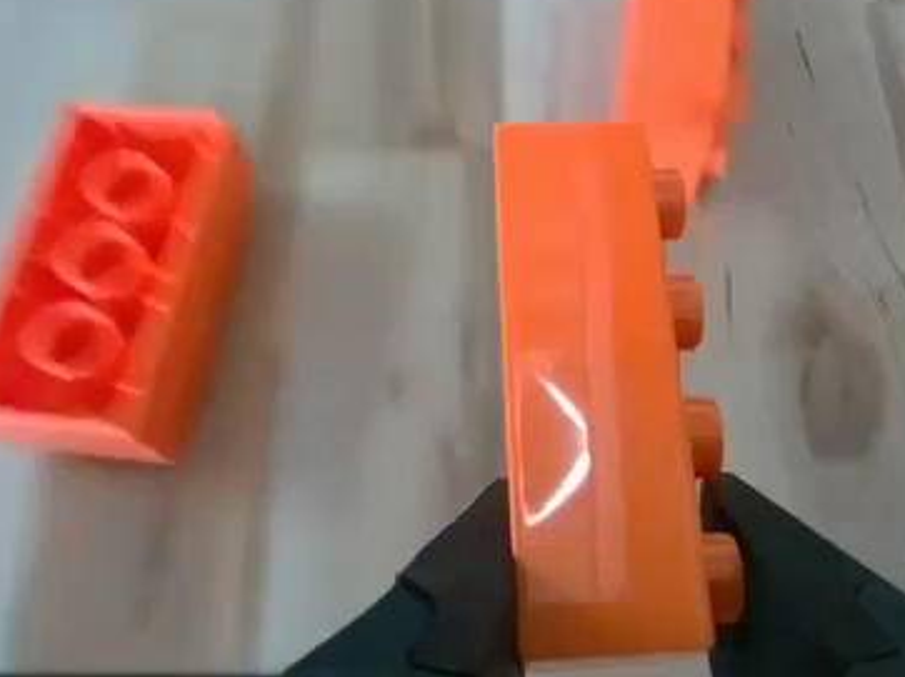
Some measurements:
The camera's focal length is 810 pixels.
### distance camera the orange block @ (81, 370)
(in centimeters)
approximately 13.8 centimeters

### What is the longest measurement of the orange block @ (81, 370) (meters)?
approximately 0.067 meters

